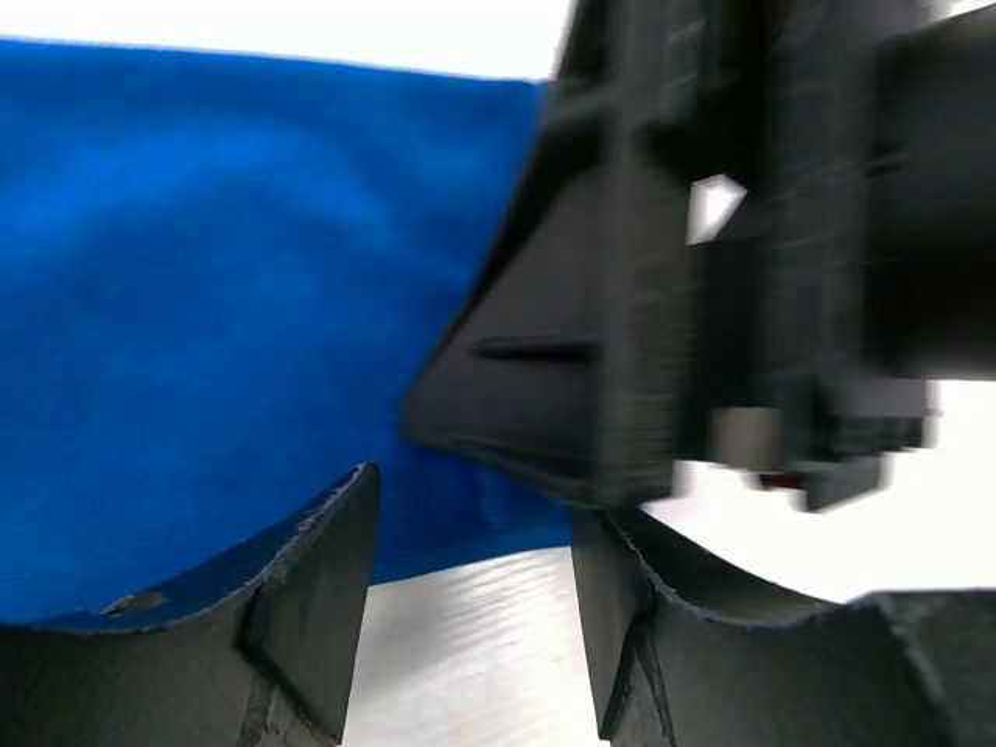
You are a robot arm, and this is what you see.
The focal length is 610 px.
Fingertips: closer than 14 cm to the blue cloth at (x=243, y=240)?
yes
